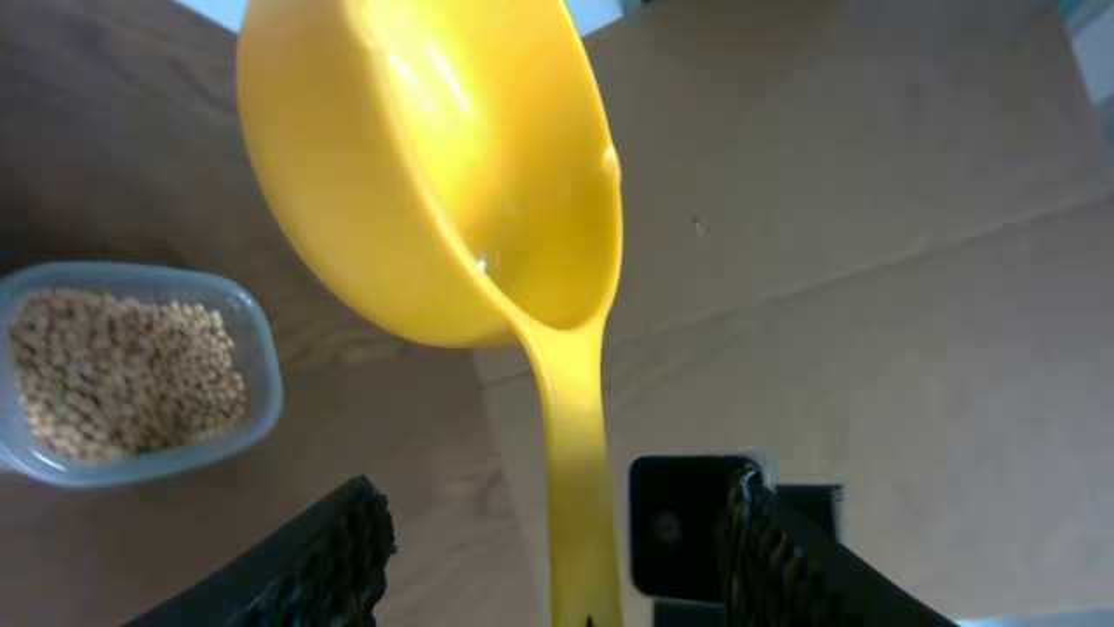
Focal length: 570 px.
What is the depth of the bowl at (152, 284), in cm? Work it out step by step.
Actual size: about 12.1 cm
Edges: (140, 265), (140, 479)
Apparent size = 479 - 265 = 214 px
Depth = focal length * actual size / apparent size = 570 * 12.1 / 214 = 32.2 cm
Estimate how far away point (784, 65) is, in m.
0.663
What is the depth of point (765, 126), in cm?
67.2
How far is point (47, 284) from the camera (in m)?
0.286
